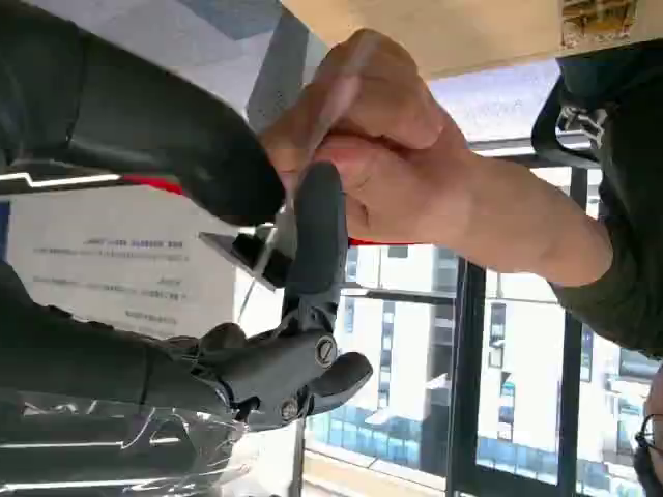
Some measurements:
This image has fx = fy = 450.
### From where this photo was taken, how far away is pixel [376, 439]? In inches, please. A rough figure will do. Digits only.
133

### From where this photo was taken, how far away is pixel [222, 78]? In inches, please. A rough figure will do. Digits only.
87

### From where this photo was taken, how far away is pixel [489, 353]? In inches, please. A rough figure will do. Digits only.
120

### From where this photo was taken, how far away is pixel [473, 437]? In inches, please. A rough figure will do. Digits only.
117

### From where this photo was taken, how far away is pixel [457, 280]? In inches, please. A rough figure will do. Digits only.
126

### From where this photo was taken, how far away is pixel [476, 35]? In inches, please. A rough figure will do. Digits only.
18

